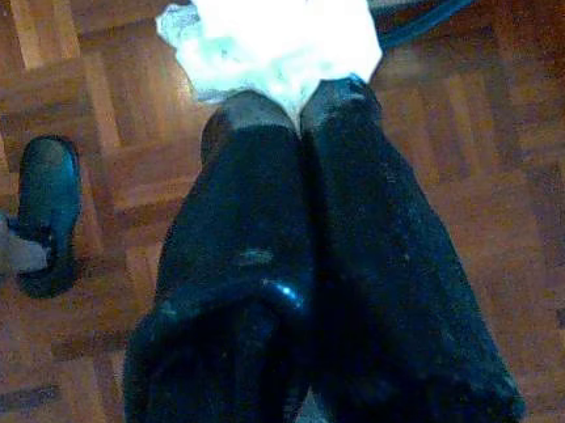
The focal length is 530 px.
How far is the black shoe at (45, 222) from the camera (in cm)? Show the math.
Actual size ≈ 20.3 cm
Opposite edges: (40, 297), (52, 136)
Size in the image = √((52 - 40)² + (297 - 136)²) = 161 px
Distance from the camera = focal length · actual size / size in the image = 530 · 20.3 / 161 = 66.8 cm
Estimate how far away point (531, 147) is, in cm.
63.5
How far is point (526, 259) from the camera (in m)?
0.648
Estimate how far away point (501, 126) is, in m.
0.635
